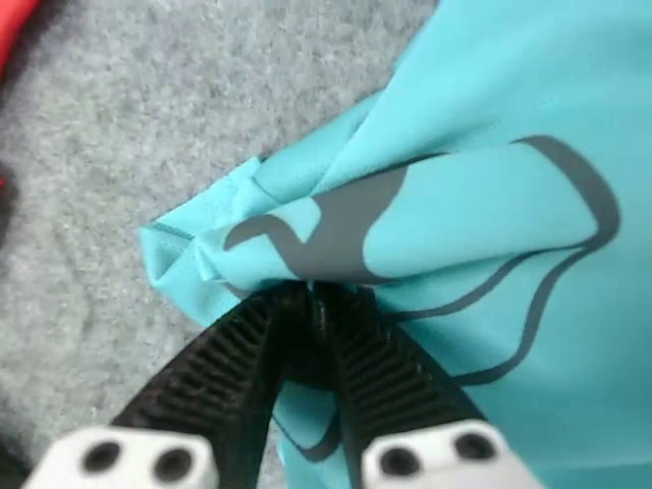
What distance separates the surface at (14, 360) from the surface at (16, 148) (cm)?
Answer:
That's roughly 7.0 centimetres.
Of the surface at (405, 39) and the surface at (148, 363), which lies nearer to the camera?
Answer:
The surface at (405, 39) sits closer.
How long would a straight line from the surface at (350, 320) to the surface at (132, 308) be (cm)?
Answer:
7.4 centimetres or so.
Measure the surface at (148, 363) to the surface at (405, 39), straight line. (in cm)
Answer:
Somewhere around 12.4 centimetres.
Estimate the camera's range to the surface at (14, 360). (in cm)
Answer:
15.5 centimetres or so.
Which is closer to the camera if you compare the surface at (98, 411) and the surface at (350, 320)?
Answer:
It looks like the surface at (350, 320) is nearer.
